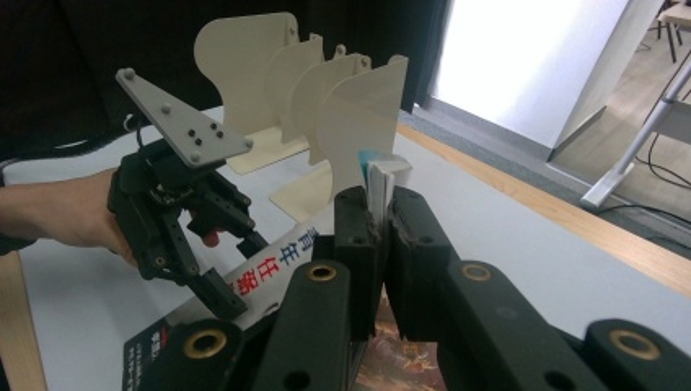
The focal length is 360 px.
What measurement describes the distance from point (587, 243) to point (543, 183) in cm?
136.5

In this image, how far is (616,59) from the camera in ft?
5.431

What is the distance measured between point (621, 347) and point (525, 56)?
73.55 inches

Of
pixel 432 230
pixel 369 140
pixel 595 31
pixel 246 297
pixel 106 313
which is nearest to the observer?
pixel 432 230

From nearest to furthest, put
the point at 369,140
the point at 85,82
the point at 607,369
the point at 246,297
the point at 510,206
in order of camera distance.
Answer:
the point at 607,369 < the point at 246,297 < the point at 369,140 < the point at 510,206 < the point at 85,82

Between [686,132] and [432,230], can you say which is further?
[686,132]

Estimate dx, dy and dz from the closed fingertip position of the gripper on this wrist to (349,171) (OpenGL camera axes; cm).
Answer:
(-0.3, 3.2, -28.5)

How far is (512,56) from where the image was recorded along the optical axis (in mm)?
1651

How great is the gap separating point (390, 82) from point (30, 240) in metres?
0.353

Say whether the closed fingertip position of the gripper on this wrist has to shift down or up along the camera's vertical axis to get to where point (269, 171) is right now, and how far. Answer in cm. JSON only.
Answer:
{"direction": "up", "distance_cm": 3.8}

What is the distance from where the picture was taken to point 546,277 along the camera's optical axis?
37.3 centimetres

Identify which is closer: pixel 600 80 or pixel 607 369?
pixel 607 369

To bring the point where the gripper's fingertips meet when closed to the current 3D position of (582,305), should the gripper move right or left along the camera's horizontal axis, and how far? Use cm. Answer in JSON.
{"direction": "right", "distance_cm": 22.7}

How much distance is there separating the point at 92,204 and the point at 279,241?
0.473ft

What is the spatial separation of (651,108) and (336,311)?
3.088 meters

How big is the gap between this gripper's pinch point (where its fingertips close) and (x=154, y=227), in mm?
192

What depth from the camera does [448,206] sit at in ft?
1.488

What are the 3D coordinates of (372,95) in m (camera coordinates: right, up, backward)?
(0.028, 0.100, -0.356)

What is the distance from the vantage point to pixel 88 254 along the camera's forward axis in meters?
0.359

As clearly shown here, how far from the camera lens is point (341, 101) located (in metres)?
0.327

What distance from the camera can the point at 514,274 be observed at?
0.374 metres

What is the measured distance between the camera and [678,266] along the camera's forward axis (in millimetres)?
425

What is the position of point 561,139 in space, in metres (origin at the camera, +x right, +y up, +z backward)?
(1.056, 0.271, -1.717)

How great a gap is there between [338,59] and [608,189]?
1653 millimetres

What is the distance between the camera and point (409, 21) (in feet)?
4.854

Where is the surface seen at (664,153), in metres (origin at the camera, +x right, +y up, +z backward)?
(1.731, 0.222, -1.906)

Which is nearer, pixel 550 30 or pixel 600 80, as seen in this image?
pixel 550 30
